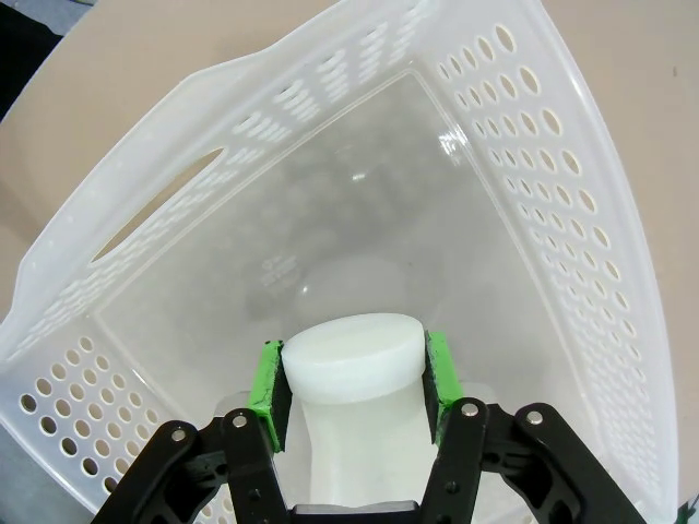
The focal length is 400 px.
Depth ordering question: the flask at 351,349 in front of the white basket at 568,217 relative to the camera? no
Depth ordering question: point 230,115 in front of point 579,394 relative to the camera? yes
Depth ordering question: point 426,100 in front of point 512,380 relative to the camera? yes
